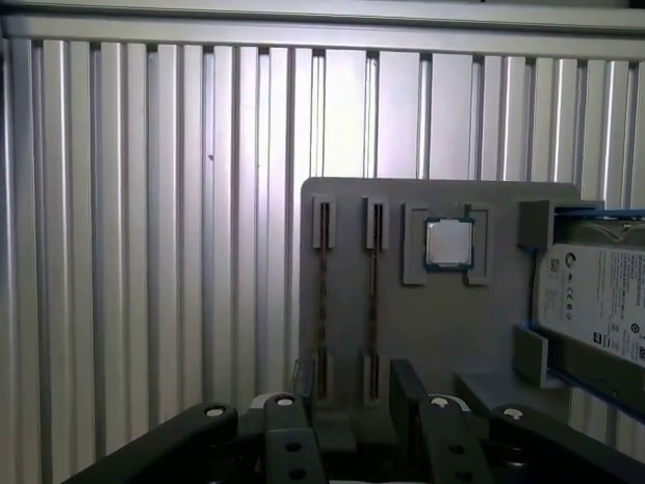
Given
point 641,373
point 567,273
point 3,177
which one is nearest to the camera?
point 641,373

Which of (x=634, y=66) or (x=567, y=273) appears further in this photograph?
(x=634, y=66)

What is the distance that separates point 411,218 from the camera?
0.29 m

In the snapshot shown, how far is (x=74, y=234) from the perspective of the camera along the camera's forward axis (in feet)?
0.97

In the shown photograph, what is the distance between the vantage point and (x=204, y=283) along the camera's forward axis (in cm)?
30.2

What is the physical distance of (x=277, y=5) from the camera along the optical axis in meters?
0.29

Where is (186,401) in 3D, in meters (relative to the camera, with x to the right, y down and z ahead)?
(-0.102, 0.119, 0.306)

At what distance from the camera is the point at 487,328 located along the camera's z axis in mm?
303

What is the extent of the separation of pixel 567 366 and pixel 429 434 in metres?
0.22

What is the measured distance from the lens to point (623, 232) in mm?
218

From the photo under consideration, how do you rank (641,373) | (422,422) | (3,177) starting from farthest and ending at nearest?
(3,177) → (641,373) → (422,422)

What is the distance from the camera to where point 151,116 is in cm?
29.5

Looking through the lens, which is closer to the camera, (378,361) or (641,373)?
(641,373)

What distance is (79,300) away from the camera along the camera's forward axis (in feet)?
0.98

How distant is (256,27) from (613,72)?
0.873ft

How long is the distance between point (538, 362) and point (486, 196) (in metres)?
0.12

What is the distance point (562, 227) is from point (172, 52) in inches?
11.57

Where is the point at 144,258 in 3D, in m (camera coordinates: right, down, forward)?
(-0.130, 0.012, 0.299)

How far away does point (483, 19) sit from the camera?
0.29 m

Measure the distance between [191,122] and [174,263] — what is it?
103mm

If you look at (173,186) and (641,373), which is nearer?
(641,373)

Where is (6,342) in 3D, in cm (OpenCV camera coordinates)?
(-23.2, 7.4, 30.0)

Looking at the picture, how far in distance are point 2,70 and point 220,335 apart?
24.2cm
